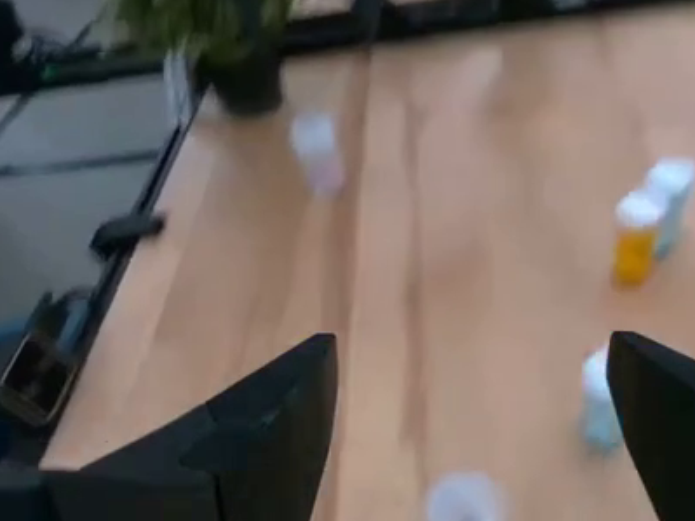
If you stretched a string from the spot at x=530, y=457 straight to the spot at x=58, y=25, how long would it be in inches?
28.3 inches

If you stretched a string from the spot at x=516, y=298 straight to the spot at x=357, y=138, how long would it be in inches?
9.1 inches

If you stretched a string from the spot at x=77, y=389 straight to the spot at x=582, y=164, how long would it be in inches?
15.6 inches

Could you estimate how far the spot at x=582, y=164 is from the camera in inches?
16.8 inches

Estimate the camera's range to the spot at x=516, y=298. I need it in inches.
14.0 inches

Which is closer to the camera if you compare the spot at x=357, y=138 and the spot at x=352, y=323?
the spot at x=352, y=323

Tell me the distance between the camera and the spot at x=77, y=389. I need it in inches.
15.4 inches

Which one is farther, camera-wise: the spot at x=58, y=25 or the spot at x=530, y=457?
the spot at x=58, y=25

